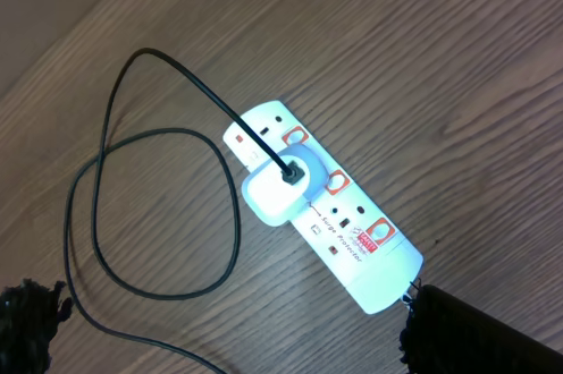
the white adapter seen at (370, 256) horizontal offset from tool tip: 0.109 m right
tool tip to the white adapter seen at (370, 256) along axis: 0.171 m
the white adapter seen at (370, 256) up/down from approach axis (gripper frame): 0.118 m down
